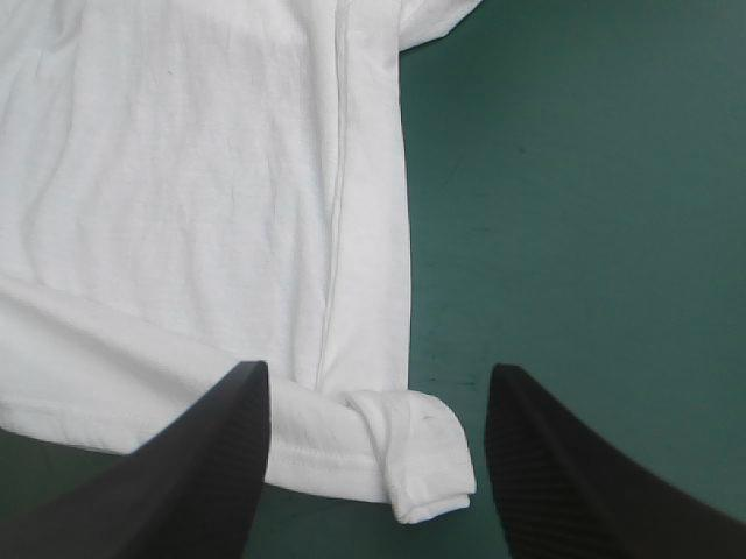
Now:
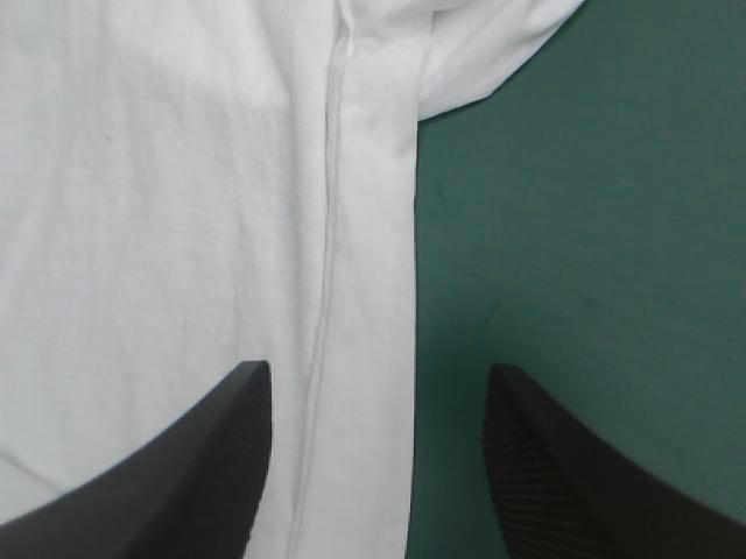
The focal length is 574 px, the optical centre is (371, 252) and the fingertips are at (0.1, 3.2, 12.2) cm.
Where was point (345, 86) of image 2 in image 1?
[349, 18]
